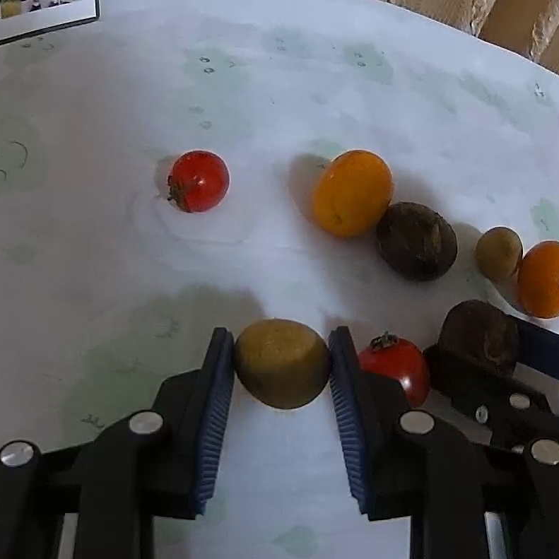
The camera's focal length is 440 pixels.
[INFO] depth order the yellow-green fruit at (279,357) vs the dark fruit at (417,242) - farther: dark fruit
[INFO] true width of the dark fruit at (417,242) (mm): 40
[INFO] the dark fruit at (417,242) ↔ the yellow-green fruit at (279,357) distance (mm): 102
